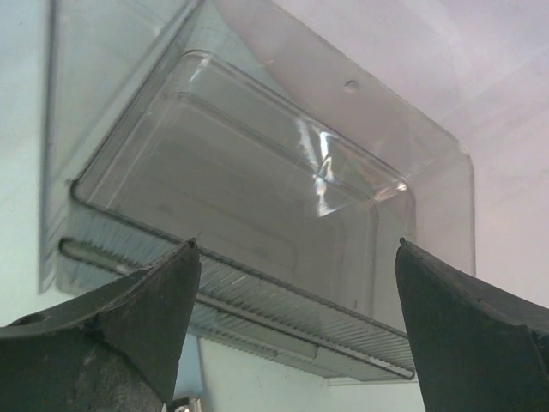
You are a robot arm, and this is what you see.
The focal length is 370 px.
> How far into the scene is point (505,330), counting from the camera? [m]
0.067 metres.
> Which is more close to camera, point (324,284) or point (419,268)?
Point (419,268).
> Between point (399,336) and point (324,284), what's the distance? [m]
0.139 metres.
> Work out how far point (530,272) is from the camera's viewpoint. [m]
0.416 metres.
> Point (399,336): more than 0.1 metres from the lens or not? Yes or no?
Yes.
